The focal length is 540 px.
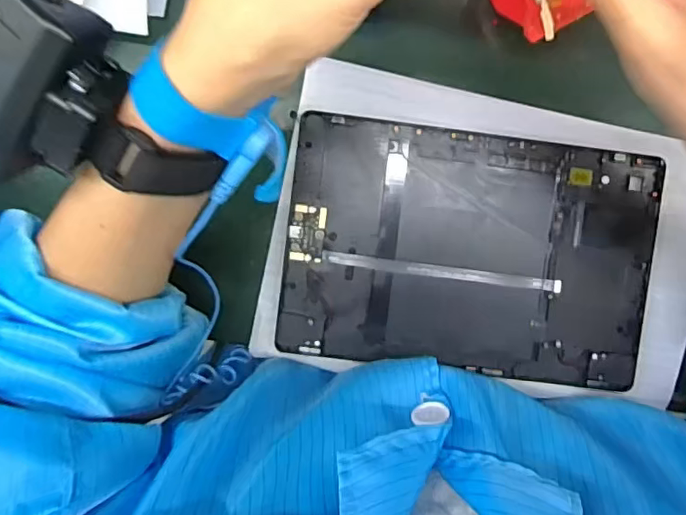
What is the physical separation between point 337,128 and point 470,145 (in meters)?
0.087

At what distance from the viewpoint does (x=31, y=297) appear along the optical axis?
0.838 ft

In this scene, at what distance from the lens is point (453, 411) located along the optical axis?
286mm

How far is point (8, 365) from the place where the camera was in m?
0.260

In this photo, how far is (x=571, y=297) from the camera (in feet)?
1.133

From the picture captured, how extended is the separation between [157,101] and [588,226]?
0.269m

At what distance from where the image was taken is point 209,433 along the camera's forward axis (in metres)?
0.256

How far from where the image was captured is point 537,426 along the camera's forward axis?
0.929 feet

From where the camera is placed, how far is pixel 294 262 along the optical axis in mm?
355

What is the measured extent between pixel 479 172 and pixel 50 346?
0.252 m

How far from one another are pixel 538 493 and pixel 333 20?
19.9cm

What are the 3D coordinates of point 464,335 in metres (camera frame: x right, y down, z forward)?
(0.082, 0.052, 0.355)

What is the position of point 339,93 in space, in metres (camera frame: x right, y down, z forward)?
(-0.001, -0.104, 0.340)

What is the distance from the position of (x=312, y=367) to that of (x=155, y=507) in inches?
6.10

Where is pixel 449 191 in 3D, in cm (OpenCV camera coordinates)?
(7.1, -4.3, 34.5)

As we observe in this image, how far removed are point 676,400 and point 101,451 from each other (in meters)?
0.341

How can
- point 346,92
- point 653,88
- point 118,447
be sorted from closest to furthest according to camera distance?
1. point 653,88
2. point 118,447
3. point 346,92

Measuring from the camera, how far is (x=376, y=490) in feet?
0.692

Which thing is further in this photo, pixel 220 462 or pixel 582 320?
pixel 582 320

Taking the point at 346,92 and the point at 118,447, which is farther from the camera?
the point at 346,92

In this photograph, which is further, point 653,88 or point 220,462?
point 220,462

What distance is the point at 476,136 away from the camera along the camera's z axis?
33.8cm

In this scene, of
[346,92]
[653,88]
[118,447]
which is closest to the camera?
[653,88]
